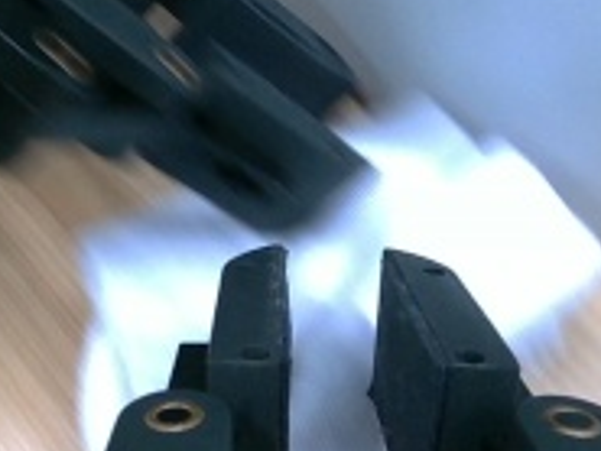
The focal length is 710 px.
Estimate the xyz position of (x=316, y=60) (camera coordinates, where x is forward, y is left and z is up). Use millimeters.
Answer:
(149, -3, 34)

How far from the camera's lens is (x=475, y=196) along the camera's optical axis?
0.152m

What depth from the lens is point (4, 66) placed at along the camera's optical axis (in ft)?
0.322

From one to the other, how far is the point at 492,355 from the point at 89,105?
68 millimetres

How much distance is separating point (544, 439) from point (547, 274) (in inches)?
3.01

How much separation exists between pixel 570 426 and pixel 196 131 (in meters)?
0.076

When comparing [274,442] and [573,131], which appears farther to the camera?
[573,131]

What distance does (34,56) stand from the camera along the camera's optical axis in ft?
0.326

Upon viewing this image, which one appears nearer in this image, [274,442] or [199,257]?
[274,442]

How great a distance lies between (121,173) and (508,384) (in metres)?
0.139

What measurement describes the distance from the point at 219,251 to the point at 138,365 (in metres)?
0.028

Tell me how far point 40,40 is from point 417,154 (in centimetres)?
8.5

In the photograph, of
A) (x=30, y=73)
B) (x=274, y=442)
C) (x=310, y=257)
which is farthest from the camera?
(x=310, y=257)

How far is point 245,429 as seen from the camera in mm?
75

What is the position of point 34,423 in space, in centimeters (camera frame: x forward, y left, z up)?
(15.1, 5.9, -4.4)

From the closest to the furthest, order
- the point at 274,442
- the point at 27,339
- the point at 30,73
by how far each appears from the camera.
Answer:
the point at 274,442 → the point at 30,73 → the point at 27,339

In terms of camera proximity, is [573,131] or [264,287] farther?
[573,131]

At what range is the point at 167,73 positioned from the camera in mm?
110

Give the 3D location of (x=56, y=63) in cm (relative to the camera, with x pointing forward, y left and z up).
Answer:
(10.1, 3.5, 2.3)

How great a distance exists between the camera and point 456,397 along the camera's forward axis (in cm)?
7.3

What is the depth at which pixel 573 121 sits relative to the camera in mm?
146

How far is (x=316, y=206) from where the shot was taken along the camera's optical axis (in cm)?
13.1

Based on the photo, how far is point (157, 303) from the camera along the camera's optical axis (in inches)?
5.03
